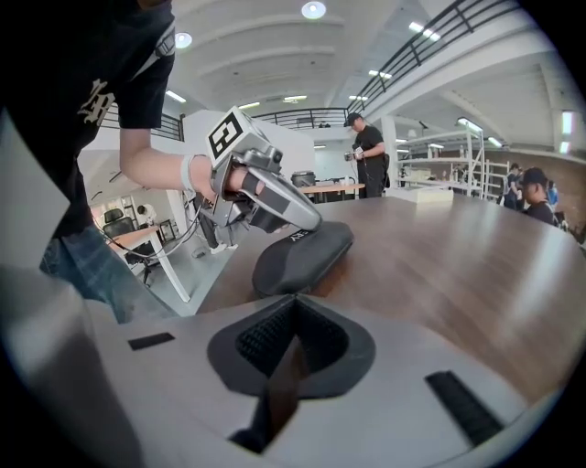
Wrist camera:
<question>Next, the distance between the spot at (276, 144) and the spot at (317, 290).
A) 4.17 m
B) 6.59 m</question>
<answer>A) 4.17 m</answer>
<question>Quick check: how far is the spot at (340, 243) from the spot at (369, 116)?
A) 4.82 m
B) 3.33 m</question>
<answer>A) 4.82 m</answer>
<question>Of the spot at (347, 143) and the spot at (276, 144), which has the smaller depth?
A) the spot at (347, 143)
B) the spot at (276, 144)</question>
<answer>B) the spot at (276, 144)</answer>
<question>Say the depth of the spot at (369, 116).
A) 3.04 m
B) 1.44 m
C) 6.39 m</question>
<answer>A) 3.04 m</answer>
<question>For the log: distance between the spot at (264, 101) and the spot at (347, 143)?
A) 1.36 m
B) 2.46 m
C) 4.44 m</question>
<answer>C) 4.44 m</answer>
<question>I wonder if the spot at (317, 290) is further away from the camera than the spot at (264, 101).
A) No
B) Yes</question>
<answer>A) No</answer>
